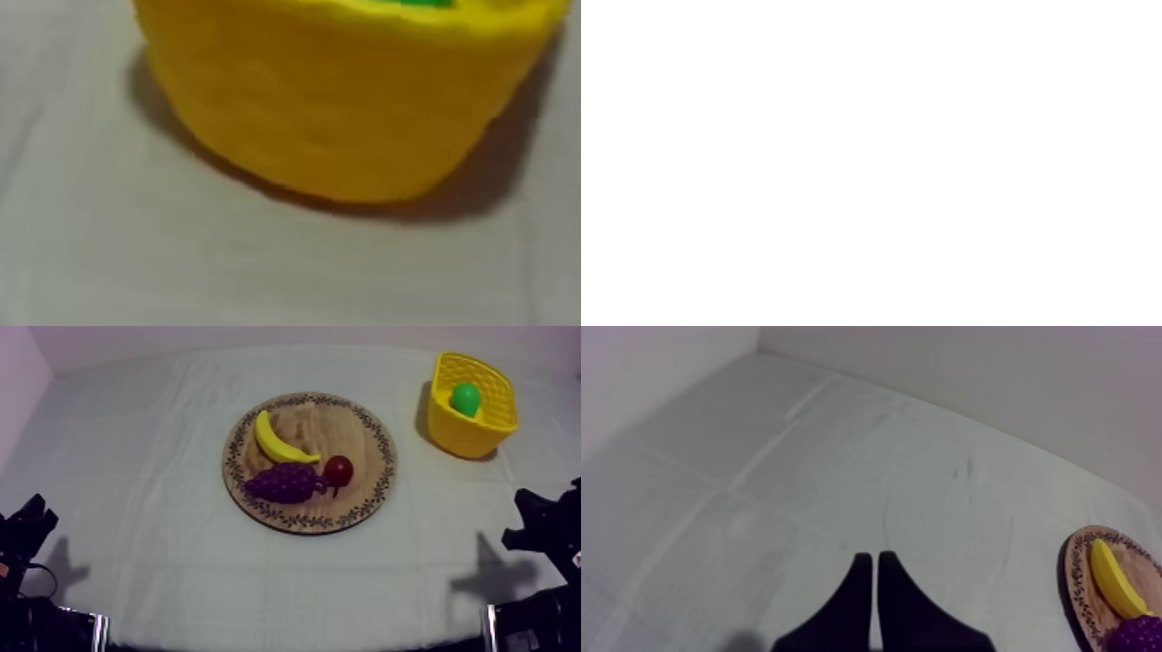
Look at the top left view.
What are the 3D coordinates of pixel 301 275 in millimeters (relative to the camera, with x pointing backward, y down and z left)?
(-317, 43, -4)

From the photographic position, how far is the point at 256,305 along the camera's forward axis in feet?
1.00

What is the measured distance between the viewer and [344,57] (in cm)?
27.4

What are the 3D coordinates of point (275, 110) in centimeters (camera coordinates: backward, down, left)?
(-30.4, -1.9, 0.5)

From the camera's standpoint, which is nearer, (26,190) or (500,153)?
(26,190)

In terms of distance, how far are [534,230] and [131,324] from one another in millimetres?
170

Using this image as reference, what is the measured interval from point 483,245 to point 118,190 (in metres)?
0.15

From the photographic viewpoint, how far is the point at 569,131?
15.20 inches

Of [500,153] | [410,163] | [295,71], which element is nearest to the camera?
[295,71]

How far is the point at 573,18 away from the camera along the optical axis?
17.90 inches

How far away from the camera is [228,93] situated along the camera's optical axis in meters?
0.31

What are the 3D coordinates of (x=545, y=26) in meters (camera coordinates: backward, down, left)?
(-0.266, -0.045, -0.085)

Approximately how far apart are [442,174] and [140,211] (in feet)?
0.41

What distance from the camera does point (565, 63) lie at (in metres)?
0.42

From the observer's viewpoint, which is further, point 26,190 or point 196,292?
point 26,190

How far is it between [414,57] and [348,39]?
0.02 metres

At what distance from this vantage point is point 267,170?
0.33 meters

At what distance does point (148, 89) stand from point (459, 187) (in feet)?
0.49

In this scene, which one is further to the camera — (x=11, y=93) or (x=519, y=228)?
(x=11, y=93)

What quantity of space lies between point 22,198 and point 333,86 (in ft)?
0.46

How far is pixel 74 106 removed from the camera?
374 millimetres

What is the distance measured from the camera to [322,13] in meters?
0.26

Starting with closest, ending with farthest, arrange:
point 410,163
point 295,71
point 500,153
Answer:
point 295,71
point 410,163
point 500,153
